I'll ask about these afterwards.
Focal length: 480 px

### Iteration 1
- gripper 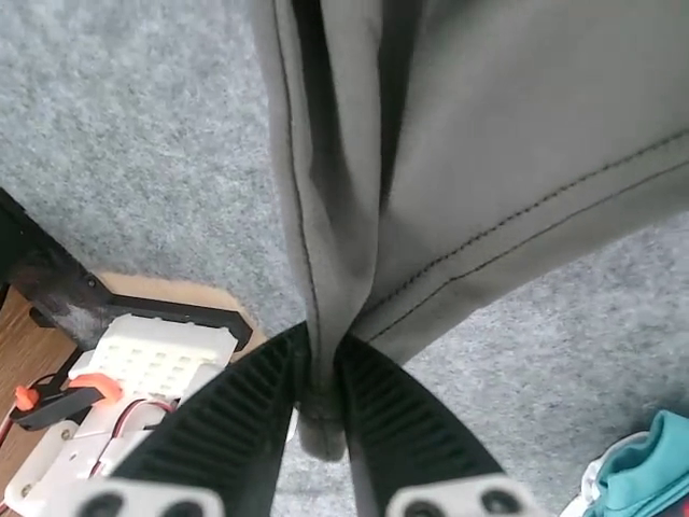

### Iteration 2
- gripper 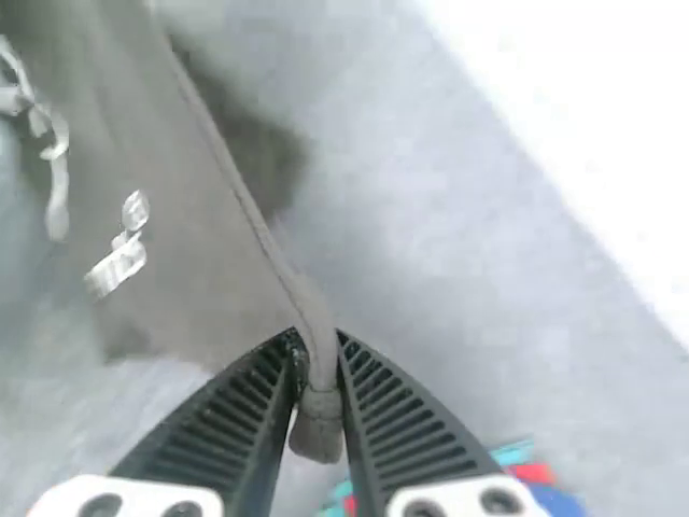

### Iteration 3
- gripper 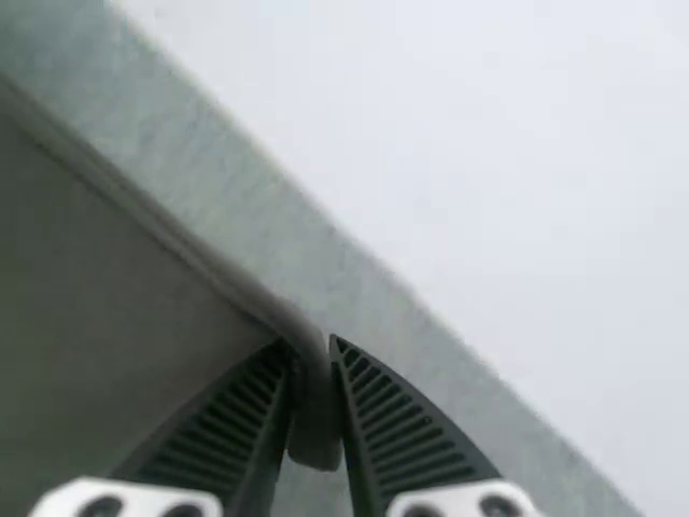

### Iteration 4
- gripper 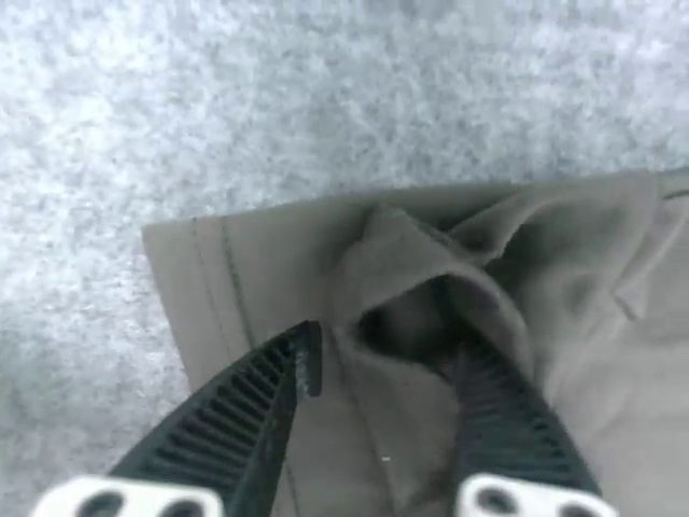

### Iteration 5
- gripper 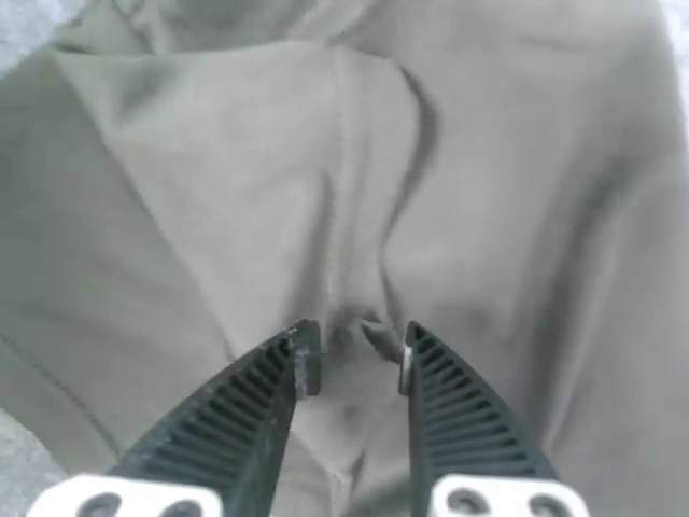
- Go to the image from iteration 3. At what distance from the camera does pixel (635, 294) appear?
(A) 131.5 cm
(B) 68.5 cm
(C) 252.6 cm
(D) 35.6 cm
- (D)
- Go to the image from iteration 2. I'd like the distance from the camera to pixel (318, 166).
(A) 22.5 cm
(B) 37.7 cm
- (B)
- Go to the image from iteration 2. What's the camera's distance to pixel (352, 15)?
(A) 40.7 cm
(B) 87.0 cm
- (A)
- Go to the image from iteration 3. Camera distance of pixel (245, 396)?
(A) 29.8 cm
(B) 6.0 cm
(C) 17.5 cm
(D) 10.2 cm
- (D)
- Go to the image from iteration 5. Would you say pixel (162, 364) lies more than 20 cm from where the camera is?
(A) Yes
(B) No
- (B)
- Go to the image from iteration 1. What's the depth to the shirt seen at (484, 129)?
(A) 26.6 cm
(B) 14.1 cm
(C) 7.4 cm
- (B)
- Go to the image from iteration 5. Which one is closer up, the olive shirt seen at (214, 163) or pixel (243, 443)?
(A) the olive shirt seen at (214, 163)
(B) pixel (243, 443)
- (B)
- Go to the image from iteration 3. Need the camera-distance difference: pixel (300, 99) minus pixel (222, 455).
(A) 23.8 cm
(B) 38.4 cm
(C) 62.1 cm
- (A)
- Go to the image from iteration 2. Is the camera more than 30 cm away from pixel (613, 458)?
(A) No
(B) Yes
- (B)
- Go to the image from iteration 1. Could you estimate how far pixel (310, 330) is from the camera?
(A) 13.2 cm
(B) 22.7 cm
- (A)
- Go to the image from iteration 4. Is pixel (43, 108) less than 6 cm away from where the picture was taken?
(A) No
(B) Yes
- (A)
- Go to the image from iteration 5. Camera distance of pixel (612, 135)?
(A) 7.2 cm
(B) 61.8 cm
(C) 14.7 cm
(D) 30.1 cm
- (C)
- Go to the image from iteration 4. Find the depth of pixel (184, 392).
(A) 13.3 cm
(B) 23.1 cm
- (A)
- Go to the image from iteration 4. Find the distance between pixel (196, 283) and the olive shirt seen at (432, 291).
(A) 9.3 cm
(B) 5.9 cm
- (B)
